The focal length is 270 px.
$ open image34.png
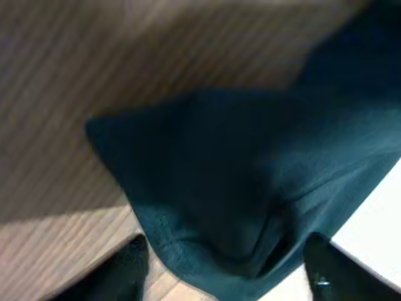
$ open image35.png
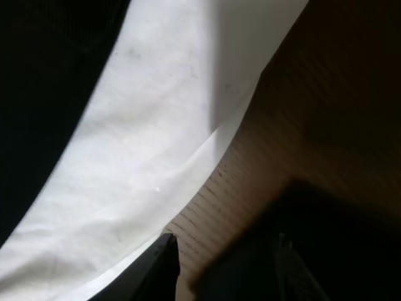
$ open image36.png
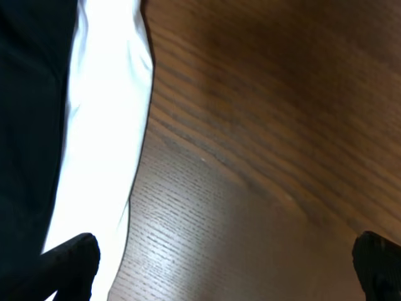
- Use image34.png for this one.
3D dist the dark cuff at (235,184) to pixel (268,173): 0.012 m.
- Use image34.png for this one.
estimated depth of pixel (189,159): 0.098 m.
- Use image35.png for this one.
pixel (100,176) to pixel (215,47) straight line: 0.084 m.
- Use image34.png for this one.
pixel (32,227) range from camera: 0.113 m.
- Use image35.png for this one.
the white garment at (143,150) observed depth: 0.133 m.
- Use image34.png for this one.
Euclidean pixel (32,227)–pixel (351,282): 0.114 m.
